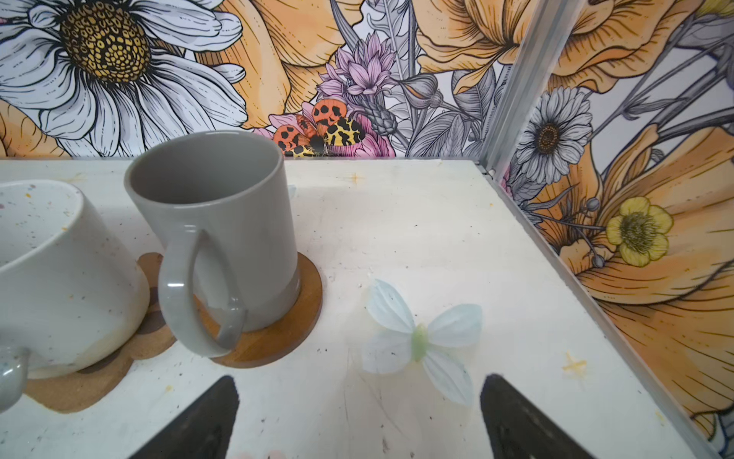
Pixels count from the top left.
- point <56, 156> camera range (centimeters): 41.3
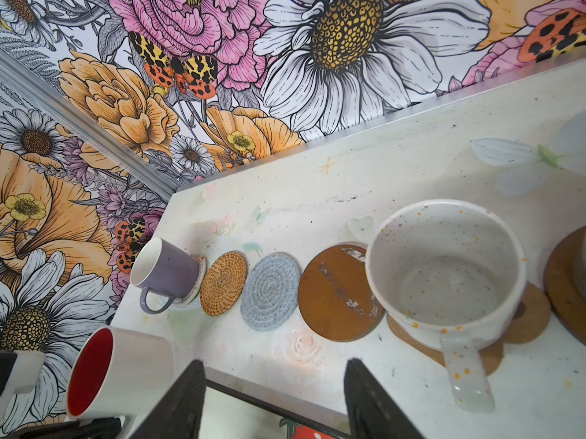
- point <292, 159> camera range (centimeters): 49.4
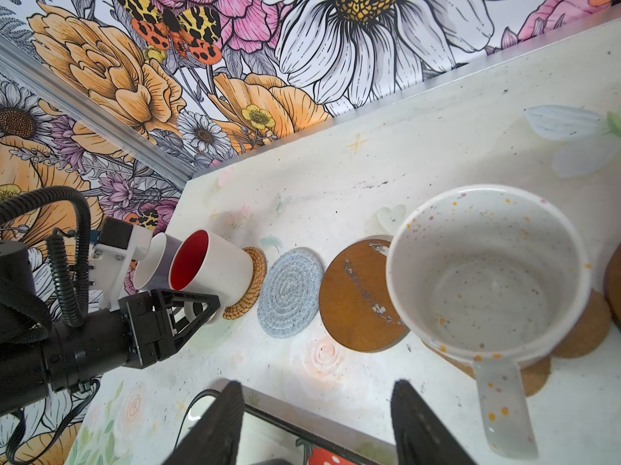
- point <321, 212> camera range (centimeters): 36.5
